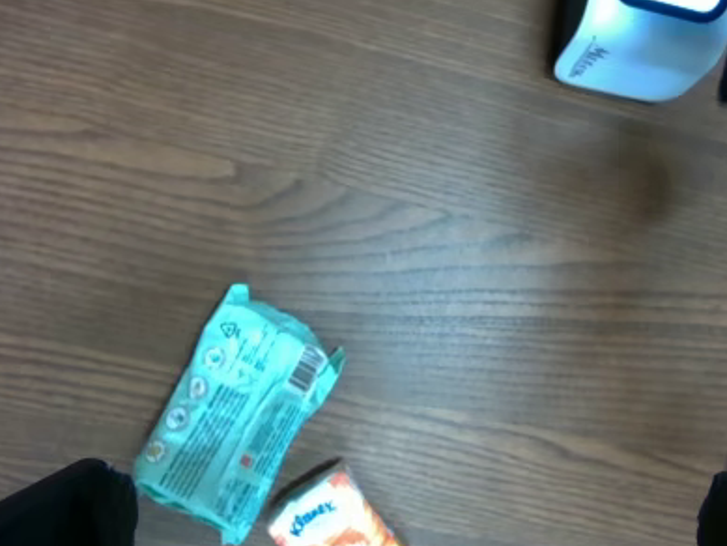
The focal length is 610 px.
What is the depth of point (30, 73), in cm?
34.0
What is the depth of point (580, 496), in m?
0.382
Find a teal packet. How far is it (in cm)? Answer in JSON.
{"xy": [227, 419], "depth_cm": 32.6}
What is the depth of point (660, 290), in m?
0.398
